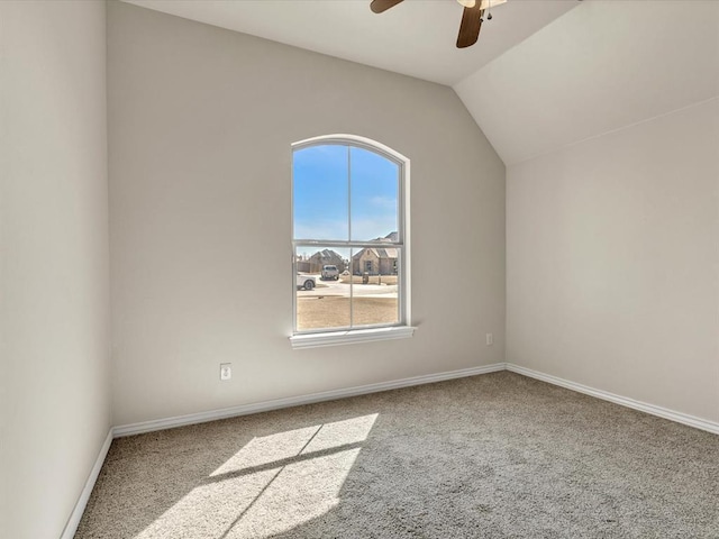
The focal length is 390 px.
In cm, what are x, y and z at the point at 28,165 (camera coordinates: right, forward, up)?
(-108, 128, 34)

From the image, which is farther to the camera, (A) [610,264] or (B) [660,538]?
(A) [610,264]

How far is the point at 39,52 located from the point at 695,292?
388 cm

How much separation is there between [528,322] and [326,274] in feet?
7.16

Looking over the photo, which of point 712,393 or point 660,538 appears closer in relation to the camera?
point 660,538

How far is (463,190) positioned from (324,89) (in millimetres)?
1680

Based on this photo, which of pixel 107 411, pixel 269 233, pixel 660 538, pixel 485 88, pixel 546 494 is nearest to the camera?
pixel 660 538

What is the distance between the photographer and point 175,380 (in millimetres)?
2791

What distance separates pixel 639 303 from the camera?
10.1 ft

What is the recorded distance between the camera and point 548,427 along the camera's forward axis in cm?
276

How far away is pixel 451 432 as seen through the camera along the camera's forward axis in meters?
2.69

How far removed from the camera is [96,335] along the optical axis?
87.0 inches

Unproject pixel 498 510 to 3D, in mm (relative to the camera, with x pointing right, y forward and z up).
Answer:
(648, 1828, -1125)

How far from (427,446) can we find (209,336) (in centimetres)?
171

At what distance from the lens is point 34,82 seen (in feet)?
4.42

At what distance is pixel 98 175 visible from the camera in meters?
2.34

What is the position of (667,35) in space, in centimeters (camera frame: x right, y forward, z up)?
(199, 253, 151)

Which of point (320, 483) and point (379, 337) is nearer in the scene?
point (320, 483)

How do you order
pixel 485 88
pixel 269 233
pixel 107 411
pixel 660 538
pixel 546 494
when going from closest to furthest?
pixel 660 538 → pixel 546 494 → pixel 107 411 → pixel 269 233 → pixel 485 88

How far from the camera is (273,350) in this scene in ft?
10.2

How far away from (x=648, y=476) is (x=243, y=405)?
103 inches

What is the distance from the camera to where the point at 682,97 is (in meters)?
2.76

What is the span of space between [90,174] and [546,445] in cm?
314
